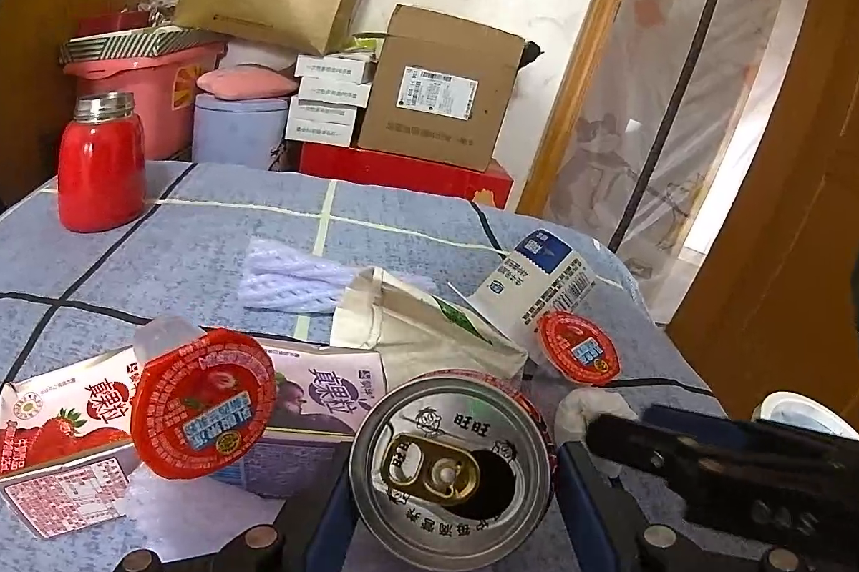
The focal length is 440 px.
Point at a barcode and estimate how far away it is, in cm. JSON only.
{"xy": [573, 293], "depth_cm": 23.5}
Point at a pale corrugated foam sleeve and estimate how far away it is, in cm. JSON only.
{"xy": [296, 276], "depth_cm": 22.2}
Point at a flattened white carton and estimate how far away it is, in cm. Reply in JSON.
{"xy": [425, 322], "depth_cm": 20.5}
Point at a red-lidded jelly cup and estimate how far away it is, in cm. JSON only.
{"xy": [203, 405], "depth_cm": 10.0}
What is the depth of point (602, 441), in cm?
17.4
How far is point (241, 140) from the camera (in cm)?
63.6
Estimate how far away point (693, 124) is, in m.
1.148
